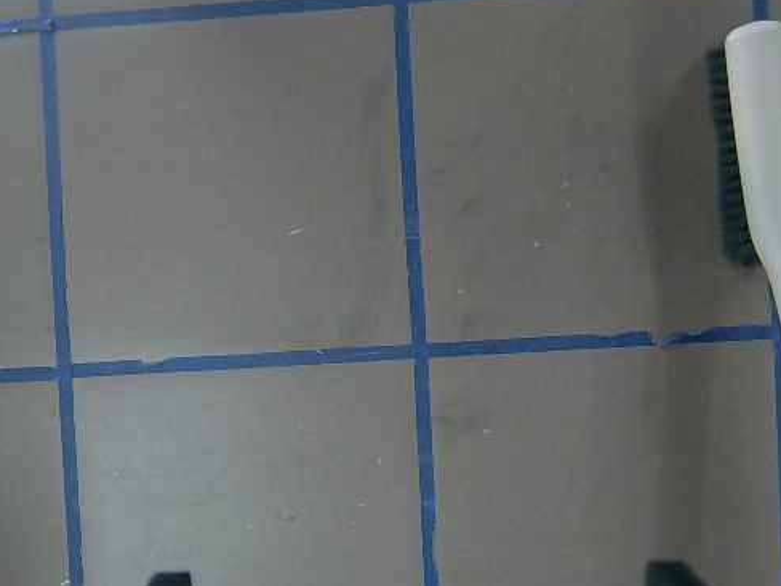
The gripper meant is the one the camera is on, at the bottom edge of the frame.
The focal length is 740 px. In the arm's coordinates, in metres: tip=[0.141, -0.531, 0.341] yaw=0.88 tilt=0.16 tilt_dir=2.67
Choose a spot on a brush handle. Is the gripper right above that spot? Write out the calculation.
Brush handle: pixel (759, 48)
Spot straight below the gripper: (400, 427)
Offset right in the picture ≈ 0.214 m
Offset up in the picture ≈ 0.223 m
Picture right, in the arm's axes = (cos(yaw), sin(yaw)) = (cos(0.88), sin(0.88)) = (0.637, 0.771)
Picture up, in the arm's axes = (-sin(yaw), cos(yaw)) = (-0.771, 0.637)
Move = offset right × picture right + offset up × picture up = 0.214 × (0.637, 0.771) + 0.223 × (-0.771, 0.637) = (-0.036, 0.307) m
New position = tip + move = (0.141, -0.531) + (-0.036, 0.307) = (0.105, -0.224) m
Distance to move = √((-0.036)² + 0.307²) = 0.309 m
Lined up (within 0.02 m)? 0.309 ≥ 0.02, so no
